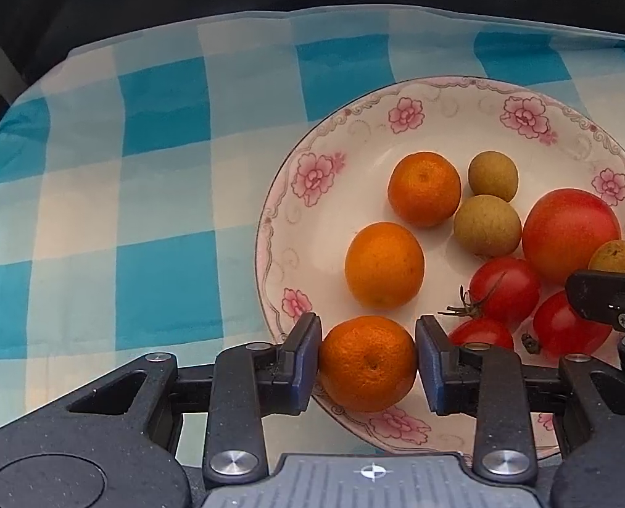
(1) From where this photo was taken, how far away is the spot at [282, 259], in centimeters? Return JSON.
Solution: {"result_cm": 19.4}
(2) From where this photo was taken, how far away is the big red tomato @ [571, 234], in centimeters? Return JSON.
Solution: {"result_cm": 16.3}
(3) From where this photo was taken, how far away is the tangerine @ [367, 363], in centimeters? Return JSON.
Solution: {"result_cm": 13.8}
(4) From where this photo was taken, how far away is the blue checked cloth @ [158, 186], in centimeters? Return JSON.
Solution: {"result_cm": 24.8}
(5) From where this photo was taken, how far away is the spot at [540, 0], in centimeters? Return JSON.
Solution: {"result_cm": 22.7}
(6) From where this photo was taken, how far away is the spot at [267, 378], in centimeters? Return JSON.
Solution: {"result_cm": 10.9}
